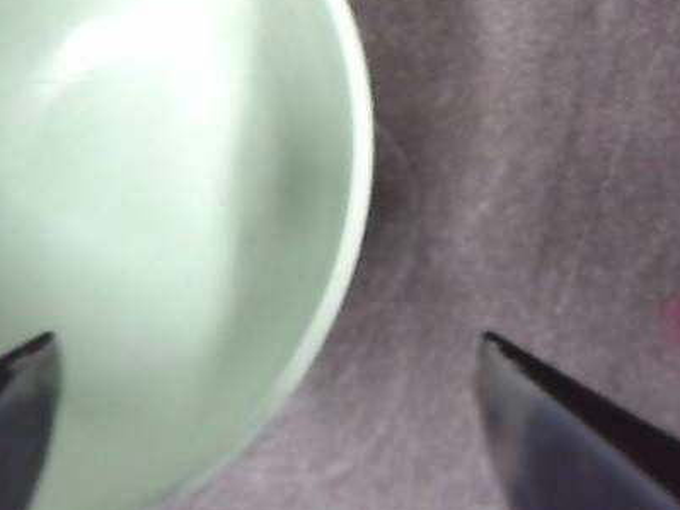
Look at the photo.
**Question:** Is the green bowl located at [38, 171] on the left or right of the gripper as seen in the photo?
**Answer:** To bring the tool in line with the green bowl, nudge it left.

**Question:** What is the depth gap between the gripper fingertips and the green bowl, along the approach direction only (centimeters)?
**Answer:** Counting only the direction the gripper points, the green bowl is ahead of the jaw tips by 8.2 centimeters.

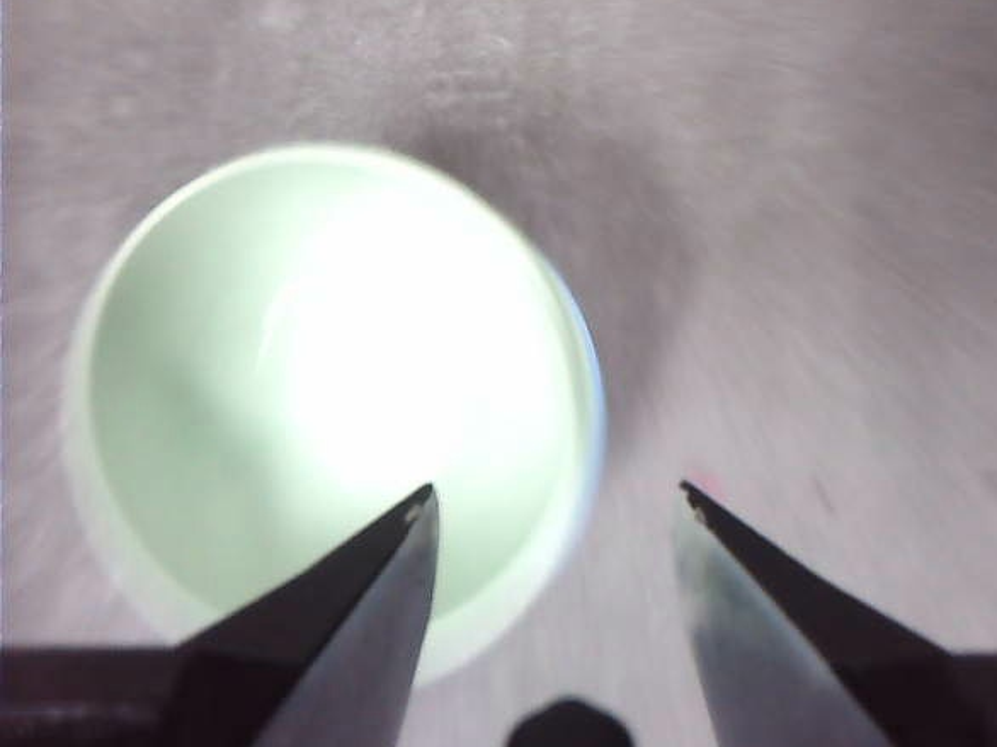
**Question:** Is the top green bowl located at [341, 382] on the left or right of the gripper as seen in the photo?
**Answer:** To bring the tool in line with the top green bowl located at [341, 382], nudge it left.

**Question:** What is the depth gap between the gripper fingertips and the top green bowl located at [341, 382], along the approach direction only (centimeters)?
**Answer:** Counting only the direction the gripper points, the top green bowl located at [341, 382] is ahead of the jaw tips by 12.9 centimeters.

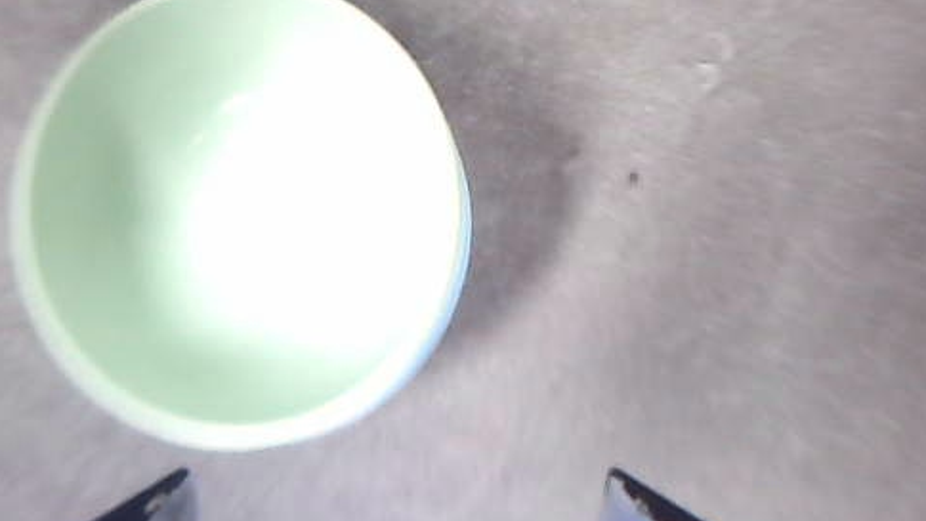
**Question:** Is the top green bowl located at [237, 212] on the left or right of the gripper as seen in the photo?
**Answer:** To bring the tool in line with the top green bowl located at [237, 212], nudge it left.

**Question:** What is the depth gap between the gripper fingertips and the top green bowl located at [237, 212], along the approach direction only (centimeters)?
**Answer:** Counting only the direction the gripper points, the top green bowl located at [237, 212] is ahead of the jaw tips by 21.3 centimeters.

